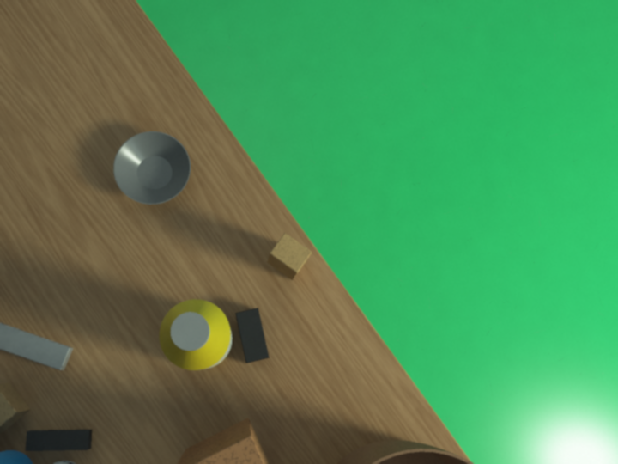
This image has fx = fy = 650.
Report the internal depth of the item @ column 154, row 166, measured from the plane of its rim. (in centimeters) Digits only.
1.9
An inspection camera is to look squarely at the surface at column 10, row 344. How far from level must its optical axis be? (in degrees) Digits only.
90
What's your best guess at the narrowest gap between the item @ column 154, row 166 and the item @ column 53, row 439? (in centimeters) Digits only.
24.0
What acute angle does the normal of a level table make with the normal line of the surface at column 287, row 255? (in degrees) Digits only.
0
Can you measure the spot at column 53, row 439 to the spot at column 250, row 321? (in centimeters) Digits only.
22.9
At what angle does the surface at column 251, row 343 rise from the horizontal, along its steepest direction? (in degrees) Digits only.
0
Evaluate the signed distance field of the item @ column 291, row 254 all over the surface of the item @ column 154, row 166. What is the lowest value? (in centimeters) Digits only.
12.0
